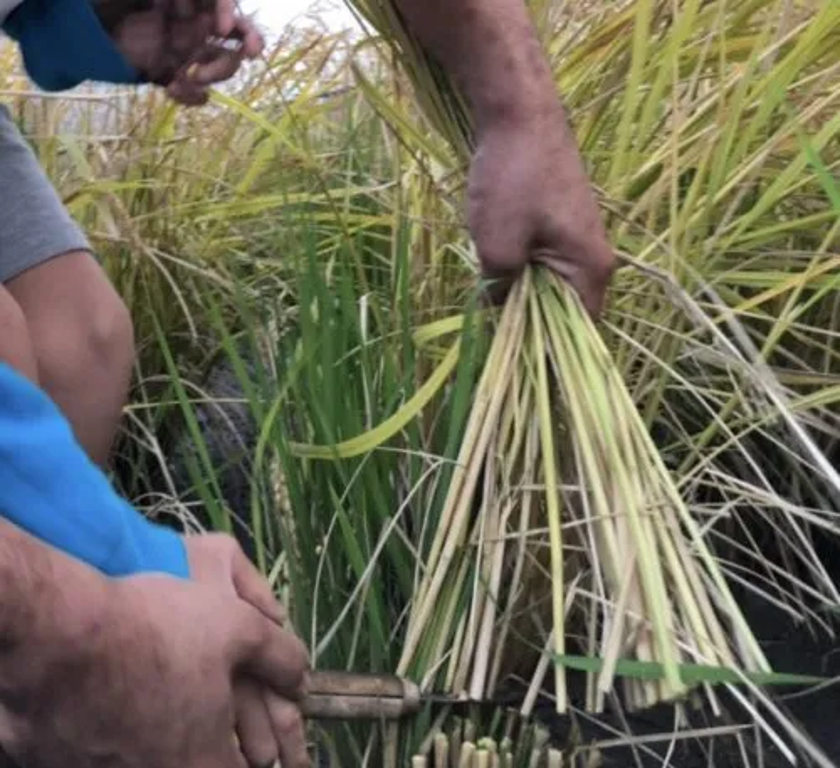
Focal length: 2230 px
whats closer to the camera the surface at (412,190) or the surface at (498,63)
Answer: The surface at (498,63).
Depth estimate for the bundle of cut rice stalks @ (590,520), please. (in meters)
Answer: 1.17 m.
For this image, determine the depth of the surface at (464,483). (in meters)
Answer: 1.26 m.
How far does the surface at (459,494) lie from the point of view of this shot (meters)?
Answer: 1.26 m.
